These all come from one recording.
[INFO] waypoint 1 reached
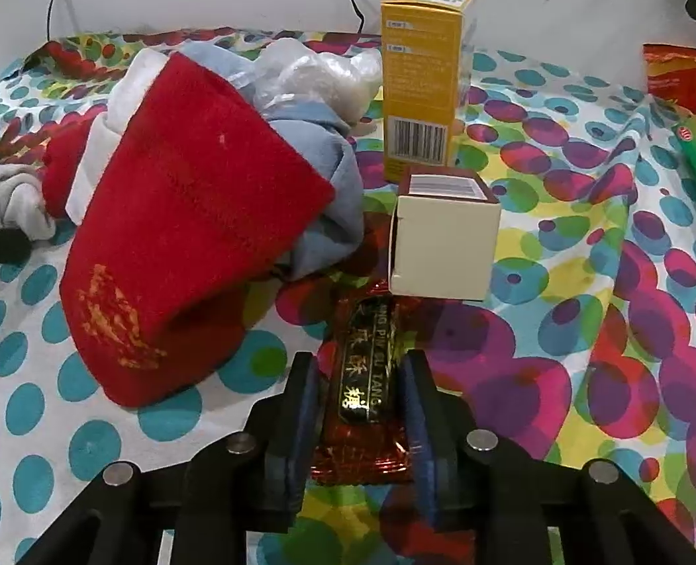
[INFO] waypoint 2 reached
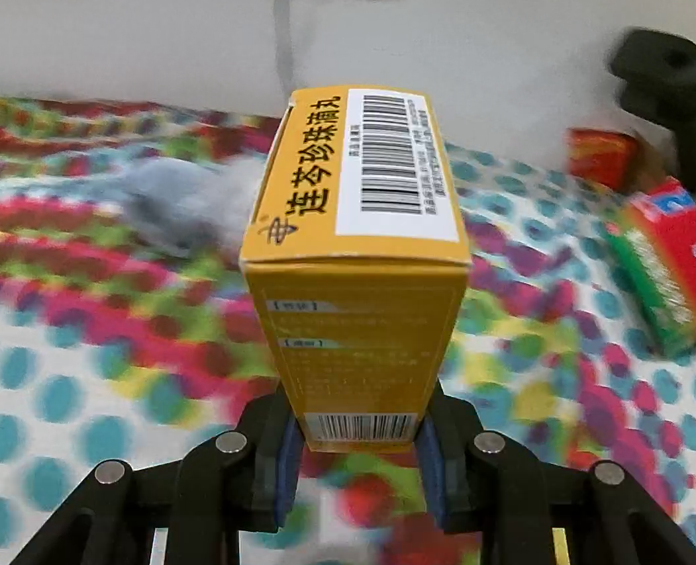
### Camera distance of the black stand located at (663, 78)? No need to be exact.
About 7 inches from the camera.

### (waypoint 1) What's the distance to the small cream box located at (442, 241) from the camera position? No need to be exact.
About 4 inches from the camera.

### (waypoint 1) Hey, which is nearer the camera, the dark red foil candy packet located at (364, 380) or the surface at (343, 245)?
the dark red foil candy packet located at (364, 380)

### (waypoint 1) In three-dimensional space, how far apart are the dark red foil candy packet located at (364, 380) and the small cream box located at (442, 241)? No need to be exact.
My estimate is 2 inches.

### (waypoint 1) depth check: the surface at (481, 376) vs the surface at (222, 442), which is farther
The surface at (481, 376) lies farther out.

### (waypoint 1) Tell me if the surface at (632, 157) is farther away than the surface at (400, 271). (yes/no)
Yes

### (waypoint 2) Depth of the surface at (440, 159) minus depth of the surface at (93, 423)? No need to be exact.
About -3 inches.

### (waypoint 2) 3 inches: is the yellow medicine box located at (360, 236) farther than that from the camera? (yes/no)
No

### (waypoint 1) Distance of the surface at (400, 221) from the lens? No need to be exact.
Depth: 4 inches.

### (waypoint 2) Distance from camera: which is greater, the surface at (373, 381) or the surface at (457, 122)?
Farther: the surface at (457, 122)

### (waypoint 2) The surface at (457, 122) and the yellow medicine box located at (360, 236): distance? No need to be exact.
Roughly 12 inches in a straight line.

